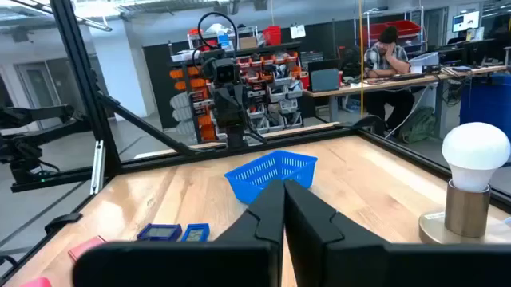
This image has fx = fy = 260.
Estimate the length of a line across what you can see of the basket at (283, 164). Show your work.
Real size ≈ 16.3 cm
Edge pixels: (231, 185), (315, 162)
Size in the image = sqrt((315 - 231)^2 + (185 - 162)^2) = 87 px
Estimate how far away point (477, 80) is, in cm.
248.3
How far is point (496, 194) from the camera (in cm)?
38.4
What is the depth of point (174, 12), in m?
4.130
